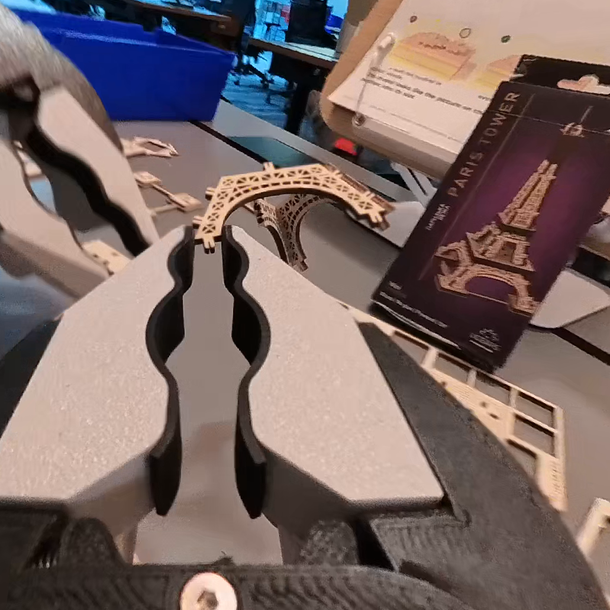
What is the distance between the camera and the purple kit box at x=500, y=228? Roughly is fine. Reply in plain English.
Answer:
The distance from the camera to the purple kit box at x=500, y=228 comes out to 0.34 m.
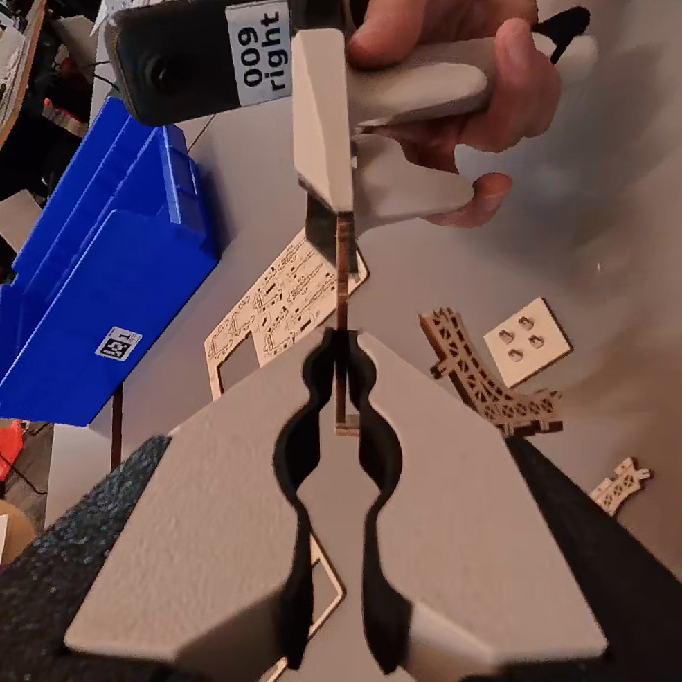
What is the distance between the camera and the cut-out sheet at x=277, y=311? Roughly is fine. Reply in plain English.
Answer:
The distance from the camera to the cut-out sheet at x=277, y=311 comes out to 0.41 m.
